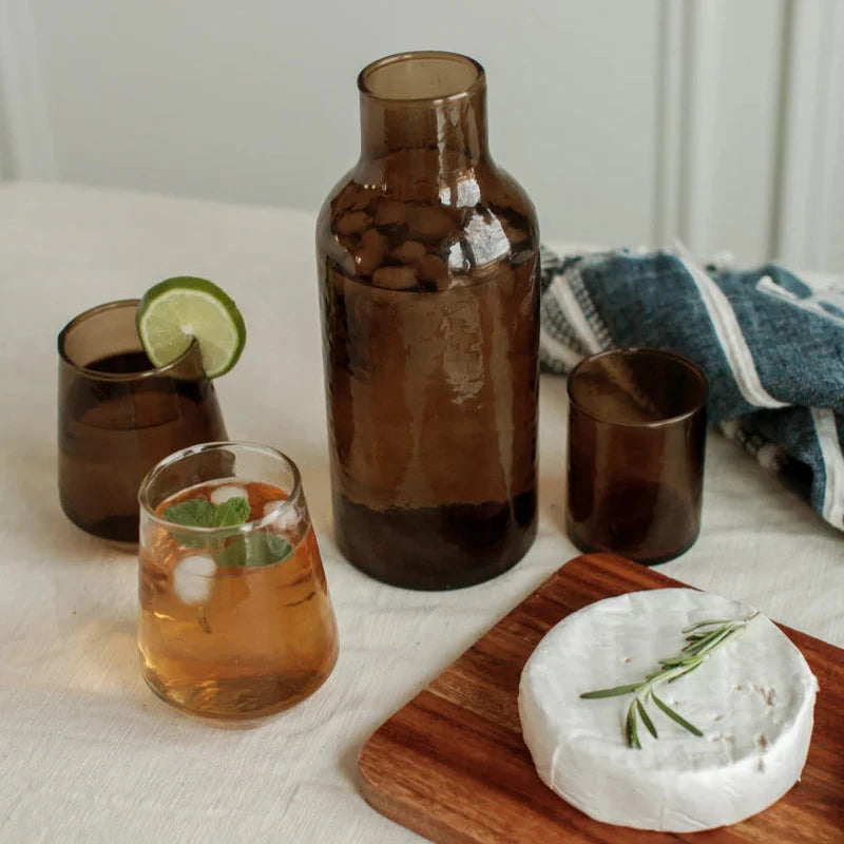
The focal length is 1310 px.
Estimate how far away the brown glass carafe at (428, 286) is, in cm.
82.2
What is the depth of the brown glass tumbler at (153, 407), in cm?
90.2
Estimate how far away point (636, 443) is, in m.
0.913
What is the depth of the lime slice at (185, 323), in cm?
88.5
